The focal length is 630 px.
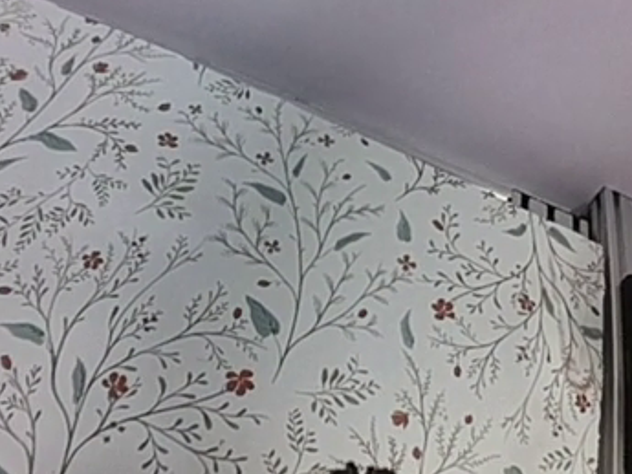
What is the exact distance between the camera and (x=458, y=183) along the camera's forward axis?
544 millimetres

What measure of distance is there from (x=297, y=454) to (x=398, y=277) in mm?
160

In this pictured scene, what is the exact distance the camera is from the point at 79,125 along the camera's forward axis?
0.466 meters

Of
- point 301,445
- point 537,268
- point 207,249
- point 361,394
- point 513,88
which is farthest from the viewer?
point 513,88

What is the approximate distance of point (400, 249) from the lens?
0.476 m

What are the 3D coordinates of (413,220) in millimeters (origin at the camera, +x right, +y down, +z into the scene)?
(78, -13, 499)

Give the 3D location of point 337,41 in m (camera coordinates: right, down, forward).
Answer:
(0.019, -0.182, 0.560)

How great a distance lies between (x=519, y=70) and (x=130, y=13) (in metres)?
0.390

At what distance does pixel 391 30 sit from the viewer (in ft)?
1.760

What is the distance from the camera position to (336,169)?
511 mm

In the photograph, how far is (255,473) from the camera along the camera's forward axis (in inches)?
13.50

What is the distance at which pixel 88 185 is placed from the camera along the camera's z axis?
43.5 cm

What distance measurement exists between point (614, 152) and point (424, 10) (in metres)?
0.241

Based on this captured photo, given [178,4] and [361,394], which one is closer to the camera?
[361,394]

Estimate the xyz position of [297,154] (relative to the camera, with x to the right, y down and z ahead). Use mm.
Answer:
(-15, -68, 511)

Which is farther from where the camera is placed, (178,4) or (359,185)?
(178,4)

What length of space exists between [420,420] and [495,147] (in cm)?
31.4

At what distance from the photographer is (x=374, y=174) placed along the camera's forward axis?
1.705 ft

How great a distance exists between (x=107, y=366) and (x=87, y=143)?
18.6cm

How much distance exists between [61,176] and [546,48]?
0.418 m

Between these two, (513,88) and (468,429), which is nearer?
(468,429)

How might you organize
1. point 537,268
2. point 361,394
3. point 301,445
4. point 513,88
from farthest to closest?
1. point 513,88
2. point 537,268
3. point 361,394
4. point 301,445

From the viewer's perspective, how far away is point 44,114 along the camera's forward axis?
46.3 cm
